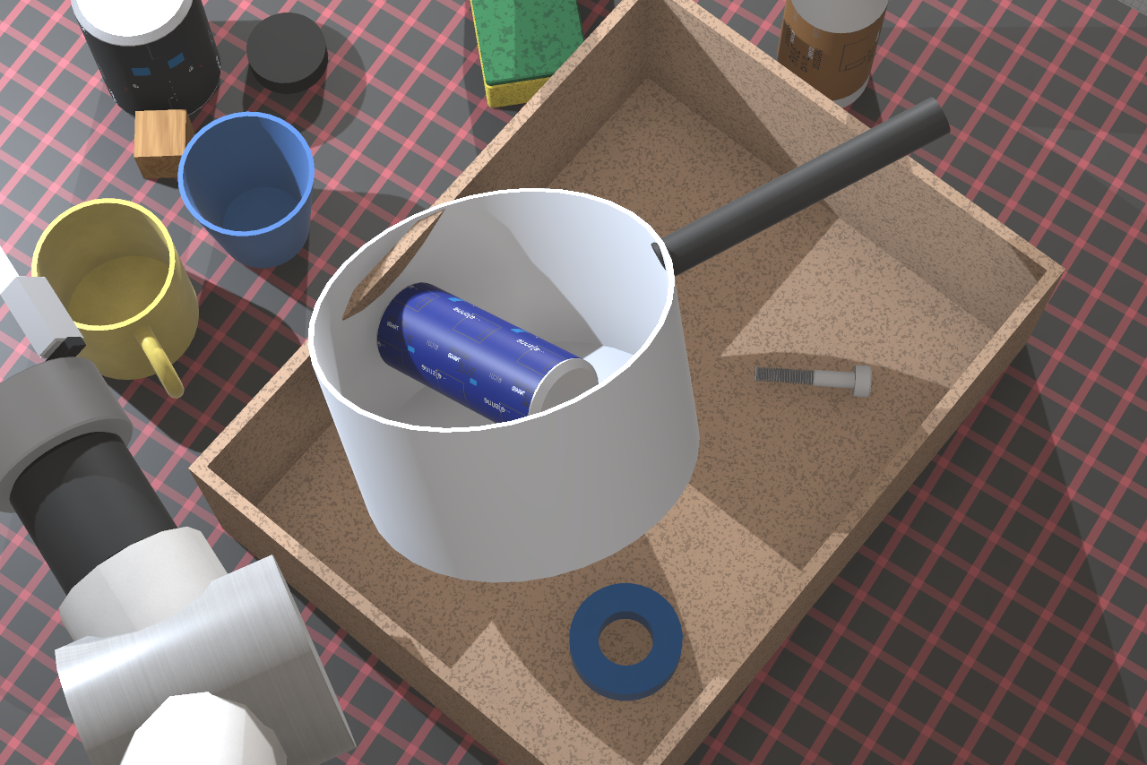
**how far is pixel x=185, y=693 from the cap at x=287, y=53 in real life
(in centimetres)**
56 cm

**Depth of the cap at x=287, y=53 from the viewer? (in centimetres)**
142 cm

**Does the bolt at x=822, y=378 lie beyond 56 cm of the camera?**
Yep

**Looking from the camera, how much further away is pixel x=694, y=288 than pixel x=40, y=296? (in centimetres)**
32 cm

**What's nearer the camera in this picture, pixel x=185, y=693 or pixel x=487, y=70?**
Pixel x=185, y=693

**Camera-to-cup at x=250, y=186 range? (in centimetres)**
139 cm

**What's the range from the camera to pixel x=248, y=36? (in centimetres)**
144 cm

